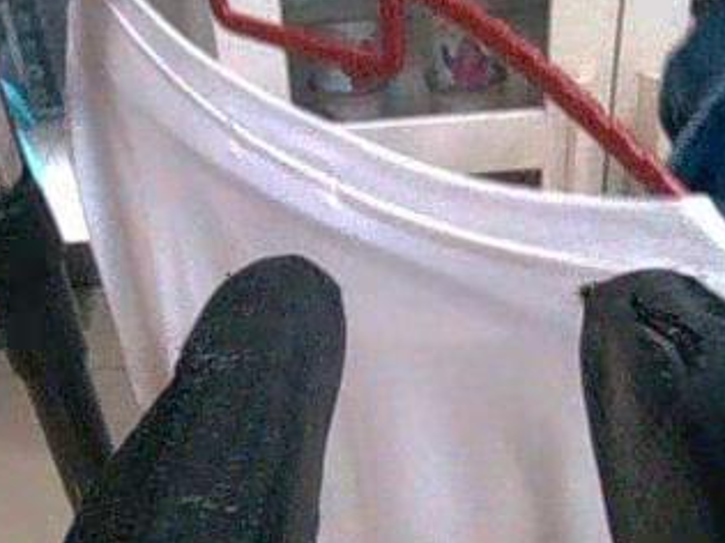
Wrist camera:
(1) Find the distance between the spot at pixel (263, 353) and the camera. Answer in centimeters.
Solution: 7.7
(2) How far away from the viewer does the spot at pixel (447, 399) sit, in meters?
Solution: 0.276
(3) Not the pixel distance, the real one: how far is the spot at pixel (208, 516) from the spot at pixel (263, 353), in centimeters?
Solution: 1.7
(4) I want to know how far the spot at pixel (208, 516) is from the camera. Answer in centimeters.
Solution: 6.2
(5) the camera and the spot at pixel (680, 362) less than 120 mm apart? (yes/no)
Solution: Yes
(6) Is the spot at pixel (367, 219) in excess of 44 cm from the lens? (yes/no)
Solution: No
